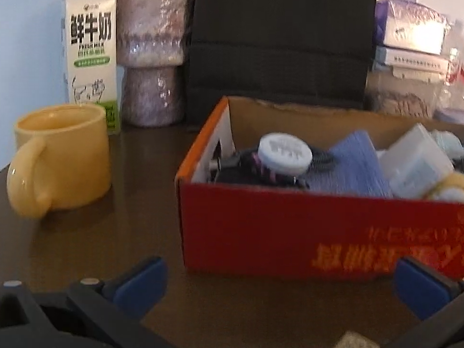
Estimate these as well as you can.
**Suppose the small white cap located at <282, 153> gets packed so it sits right over the yellow mug. In the photo, does the small white cap located at <282, 153> move right or left?**
Left

**Does the small white cap located at <282, 153> need a smaller clear spot on the shelf than the yellow mug before the robot sets it down?**
Yes

**If a lidar swept both from the same distance, which of the small white cap located at <282, 153> or the yellow mug would it hit with fewer beams?**
The small white cap

**Would a gripper entering from the left border of the photo reach the blue cloth located at <357, 175> sooner than one entering from the right border?**
No

**Approaching the small white cap located at <282, 153> to sweep it apart from the yellow mug: come at it from the left or right, in camera terms?**
Left

